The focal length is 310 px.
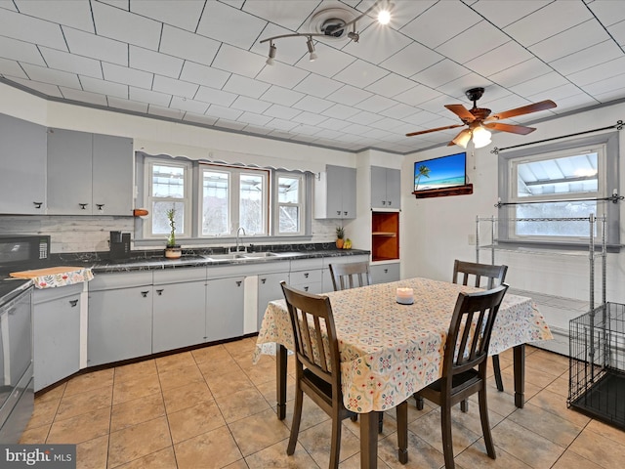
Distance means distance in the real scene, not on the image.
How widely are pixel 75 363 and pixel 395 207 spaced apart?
4.29 metres

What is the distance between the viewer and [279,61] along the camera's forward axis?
7.29 ft

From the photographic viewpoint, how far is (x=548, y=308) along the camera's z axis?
3.35 m

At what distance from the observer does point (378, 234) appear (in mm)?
4883

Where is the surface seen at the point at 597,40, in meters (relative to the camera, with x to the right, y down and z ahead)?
(1.79, -1.22, 1.96)

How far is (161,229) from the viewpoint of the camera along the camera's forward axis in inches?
144

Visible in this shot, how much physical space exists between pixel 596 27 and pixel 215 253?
12.7 ft

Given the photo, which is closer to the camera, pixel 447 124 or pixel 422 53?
pixel 422 53

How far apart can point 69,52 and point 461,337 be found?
10.1ft

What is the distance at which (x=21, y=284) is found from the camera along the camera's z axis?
191cm

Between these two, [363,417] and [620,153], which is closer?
[363,417]

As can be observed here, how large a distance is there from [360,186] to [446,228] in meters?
1.37

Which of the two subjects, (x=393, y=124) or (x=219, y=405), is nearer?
(x=219, y=405)

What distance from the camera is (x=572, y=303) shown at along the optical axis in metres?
3.13

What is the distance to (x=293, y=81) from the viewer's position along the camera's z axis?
100.0 inches

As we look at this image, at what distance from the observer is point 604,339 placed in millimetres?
2645

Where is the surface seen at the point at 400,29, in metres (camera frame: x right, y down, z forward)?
(0.52, -1.21, 1.84)

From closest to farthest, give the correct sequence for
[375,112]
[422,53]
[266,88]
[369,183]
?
[422,53], [266,88], [375,112], [369,183]

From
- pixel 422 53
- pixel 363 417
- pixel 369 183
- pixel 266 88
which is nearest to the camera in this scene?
pixel 363 417

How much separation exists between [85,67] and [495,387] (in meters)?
4.04

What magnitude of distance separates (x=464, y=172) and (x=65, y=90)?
4381 millimetres

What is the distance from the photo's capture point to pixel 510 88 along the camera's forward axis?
2.64 metres

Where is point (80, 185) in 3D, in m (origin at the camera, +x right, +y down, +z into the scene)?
(-2.17, -0.46, 2.91)
